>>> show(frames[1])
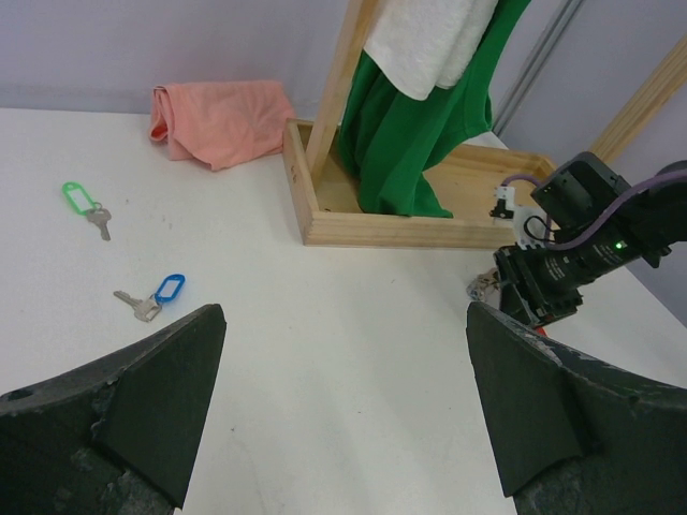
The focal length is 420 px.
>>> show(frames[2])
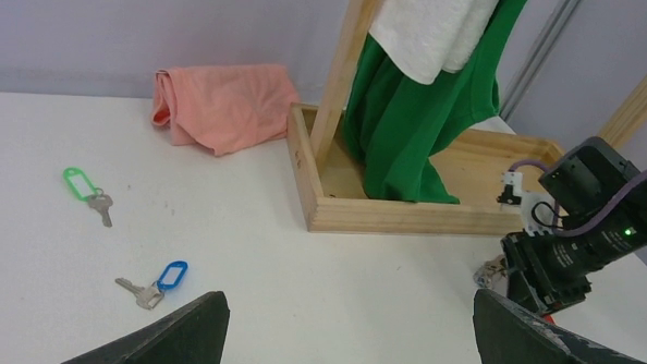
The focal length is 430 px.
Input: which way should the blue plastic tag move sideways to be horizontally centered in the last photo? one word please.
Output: Right
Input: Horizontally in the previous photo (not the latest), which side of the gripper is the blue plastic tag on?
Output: Left
